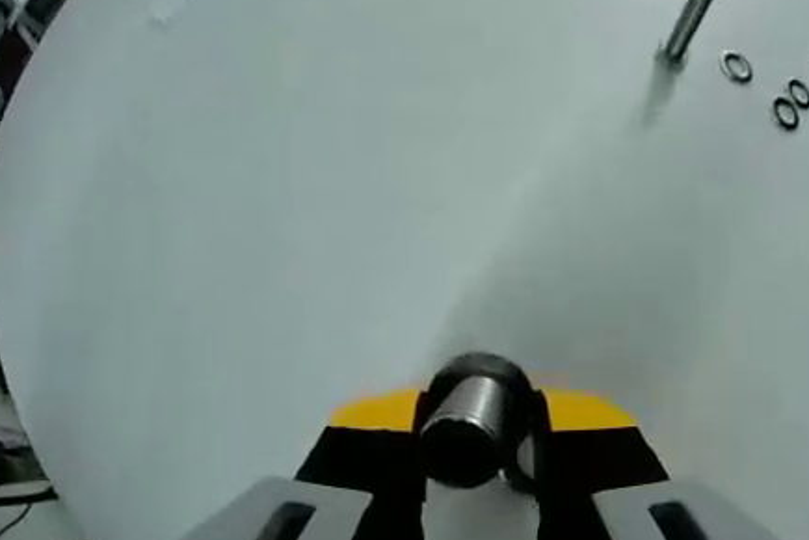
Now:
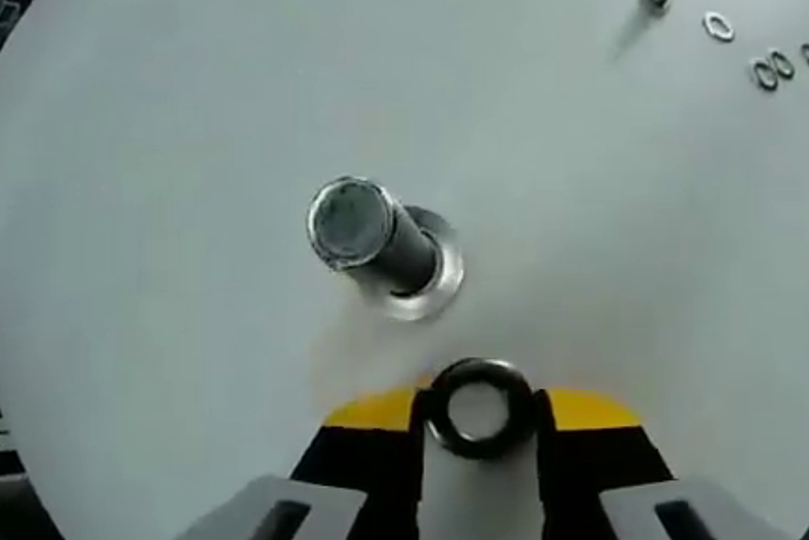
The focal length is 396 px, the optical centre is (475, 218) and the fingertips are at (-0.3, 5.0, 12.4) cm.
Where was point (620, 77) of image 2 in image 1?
[649, 145]
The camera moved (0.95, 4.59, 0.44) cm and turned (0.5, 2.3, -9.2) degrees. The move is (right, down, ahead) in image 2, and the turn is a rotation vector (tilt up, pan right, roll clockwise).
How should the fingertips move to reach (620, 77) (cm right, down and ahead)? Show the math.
In image 1: (649, 145)
Lens distortion: too large to triangulate
Depth ≈ 15.6 cm
Right of the camera ≈ 6.3 cm
Down from the camera ≈ -6.1 cm
From the fingertips = (right, down, depth) − fingertips = (6.3, -6.1, 15.6) − (-0.3, 5.0, 12.4) = (6.6, -11.1, 3.2) cm
Would the fingertips close on that exact spot? no
